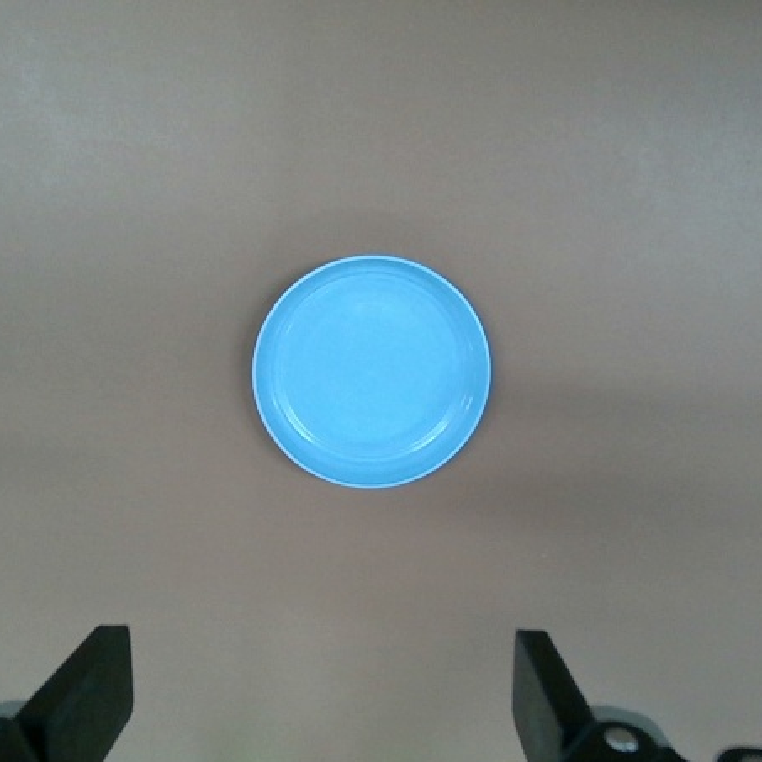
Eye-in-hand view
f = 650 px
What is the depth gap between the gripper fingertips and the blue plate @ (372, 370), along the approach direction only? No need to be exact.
Looks like 40 cm.

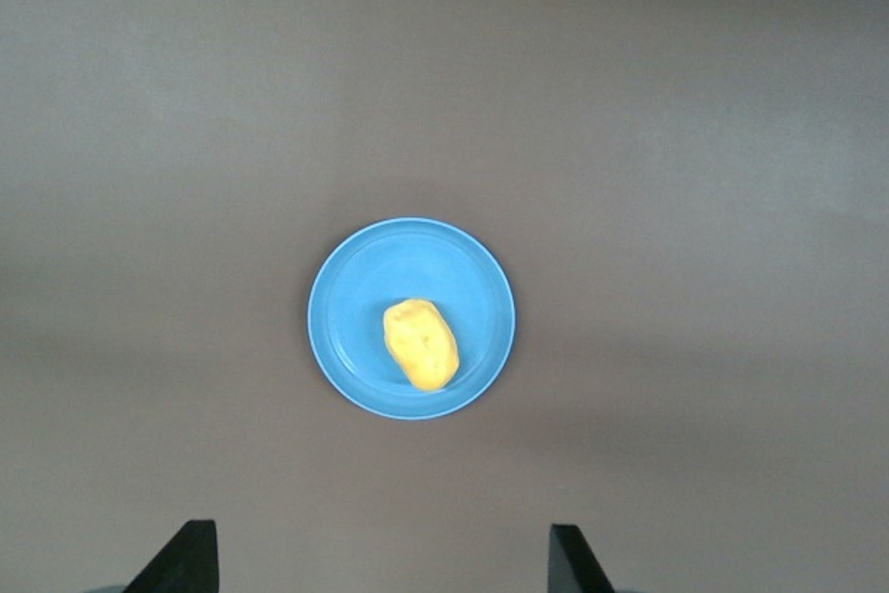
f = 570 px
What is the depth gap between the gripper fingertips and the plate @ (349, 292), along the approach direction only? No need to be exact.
Looks like 40 cm.

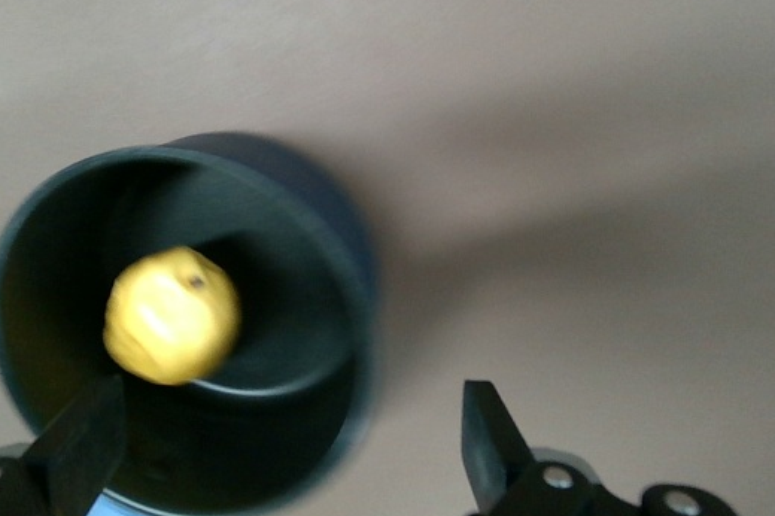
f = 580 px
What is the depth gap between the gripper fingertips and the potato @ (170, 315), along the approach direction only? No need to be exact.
Looks like 11 cm.

